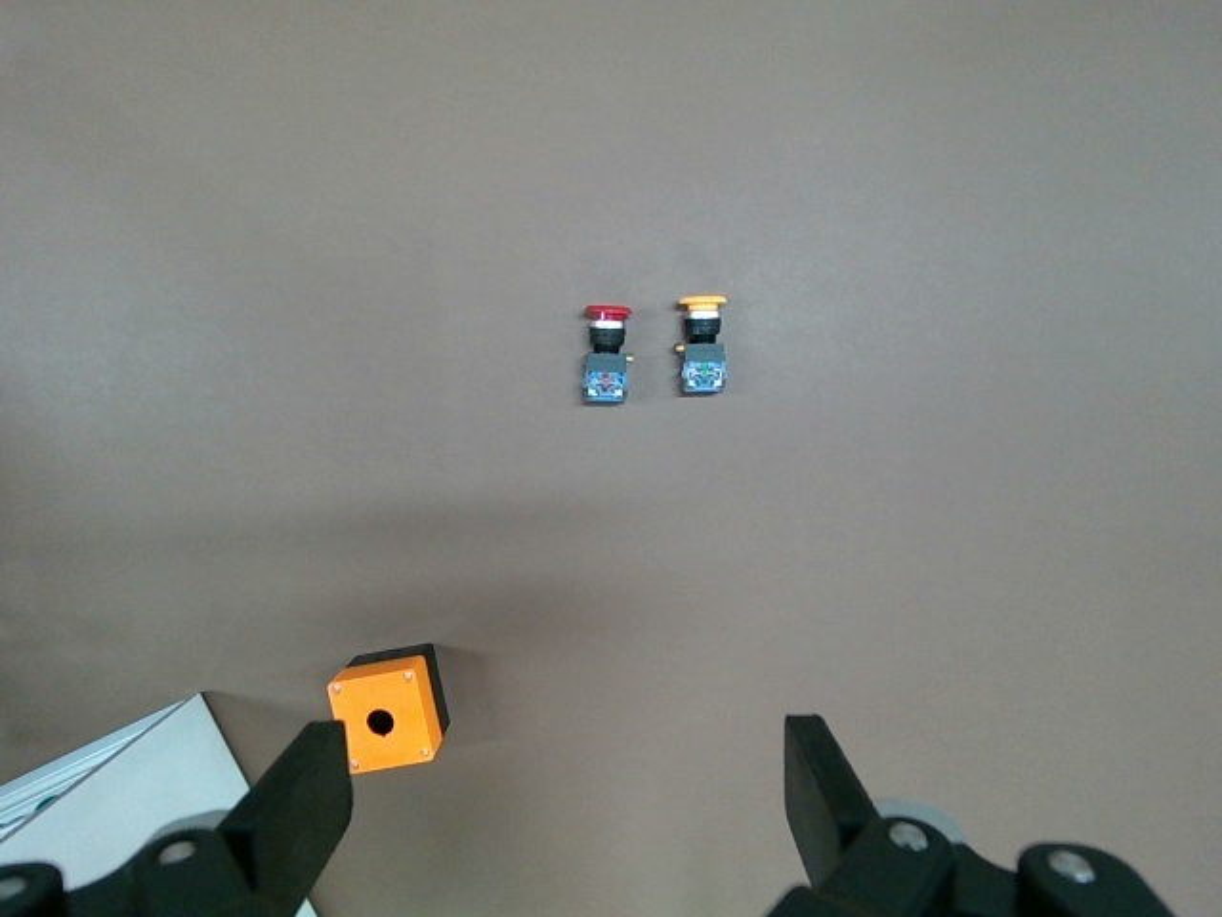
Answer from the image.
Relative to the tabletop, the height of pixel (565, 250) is 0 in.
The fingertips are 18 in off the tabletop.
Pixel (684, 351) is 1 in above the tabletop.
